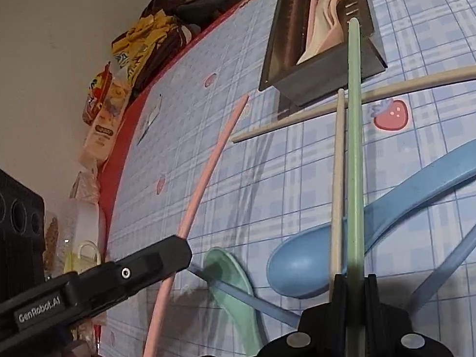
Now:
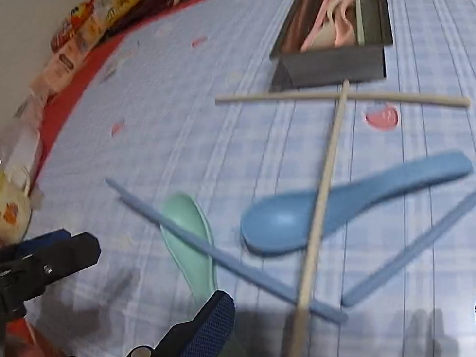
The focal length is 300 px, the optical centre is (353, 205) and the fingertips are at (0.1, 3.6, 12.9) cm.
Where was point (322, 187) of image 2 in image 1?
[334, 219]
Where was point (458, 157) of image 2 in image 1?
out of view
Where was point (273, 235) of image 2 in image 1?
[299, 279]
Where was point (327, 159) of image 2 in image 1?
[336, 185]
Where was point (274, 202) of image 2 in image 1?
[292, 245]
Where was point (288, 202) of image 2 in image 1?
[304, 242]
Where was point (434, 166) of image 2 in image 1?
[453, 166]
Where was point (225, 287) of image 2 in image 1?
[273, 332]
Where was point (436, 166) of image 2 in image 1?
[455, 166]
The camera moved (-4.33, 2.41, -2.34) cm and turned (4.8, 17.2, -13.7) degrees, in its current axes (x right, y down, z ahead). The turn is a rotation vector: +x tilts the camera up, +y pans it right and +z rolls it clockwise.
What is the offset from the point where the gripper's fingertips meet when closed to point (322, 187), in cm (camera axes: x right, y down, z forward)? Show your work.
In image 1: (334, 219)
Lens distortion: small
Corrected for the turn = (334, 219) rotated by (-4.8, -17.2, 13.7) degrees = (233, 230)
Disparity in x = 233 - 322 = -89 px
Pixels from centre = 233 - 353 = -120 px
Depth = (focal length × move right - pixels from centre × move ahead) / disparity = (300 × (-4.33) - (-120) × (-2.34)) / (-89) = (-1299 - 280.8) / (-89) = -1579.8 / (-89) = 17.8 cm
Right of the camera = (x - centre x) × depth / focal length = (322 - 353) × 17.8 / 300 = -1.8 cm
Down from the camera = (y - centre y) × depth / focal length = (187 - 205) × 17.8 / 300 = -1.1 cm
Offset = (right, down, depth) - fingertips = (-1.8, -1.1, 17.8) - (0.1, 3.6, 12.9) = (-1.9, -4.7, 4.9) cm
Between the fingers? no
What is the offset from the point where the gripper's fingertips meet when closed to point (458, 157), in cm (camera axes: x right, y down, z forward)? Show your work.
In image 1: out of view, so can't triangulate
Depth ≈ 18.0 cm
Right of the camera ≈ 6.7 cm
Down from the camera ≈ -3.1 cm
Offset = (right, down, depth) - fingertips = (6.7, -3.1, 18.0) - (0.1, 3.6, 12.9) = (6.6, -6.7, 5.1) cm
Between the fingers? no
